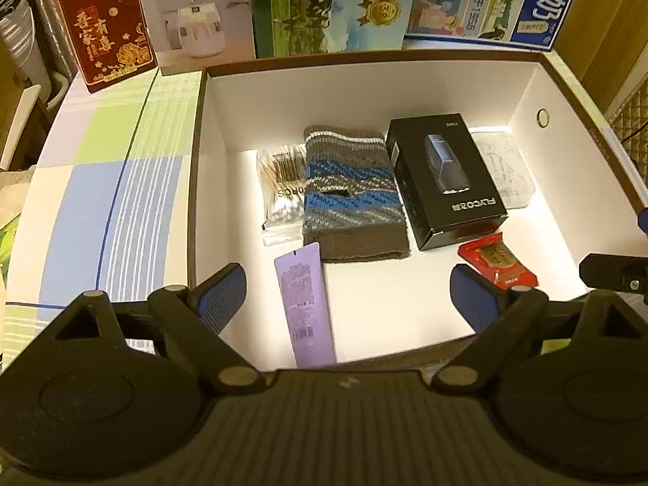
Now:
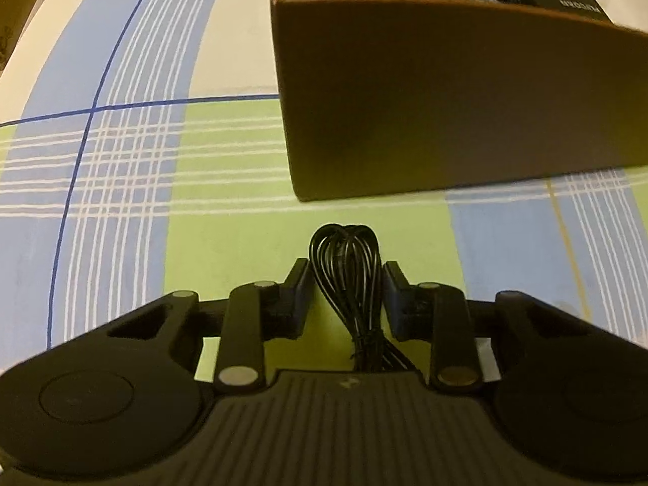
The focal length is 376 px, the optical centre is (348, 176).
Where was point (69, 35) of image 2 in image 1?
[62, 228]
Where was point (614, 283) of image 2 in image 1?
hidden
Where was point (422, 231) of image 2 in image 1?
hidden
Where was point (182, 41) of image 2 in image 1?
[151, 255]
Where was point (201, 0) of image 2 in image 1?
[162, 209]
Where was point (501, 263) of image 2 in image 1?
hidden
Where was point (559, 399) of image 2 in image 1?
on the gripper
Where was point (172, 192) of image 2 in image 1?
hidden
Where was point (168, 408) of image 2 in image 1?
on the gripper
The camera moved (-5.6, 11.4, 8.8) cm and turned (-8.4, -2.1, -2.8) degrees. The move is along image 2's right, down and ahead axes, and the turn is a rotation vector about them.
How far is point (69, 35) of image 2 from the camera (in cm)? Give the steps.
Same point in image 1: (62, 228)
Lens distortion: too large to triangulate
Depth ≈ 23.7 cm
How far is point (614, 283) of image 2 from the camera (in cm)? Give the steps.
Same point in image 1: hidden, so can't triangulate
Depth ≈ 17.5 cm
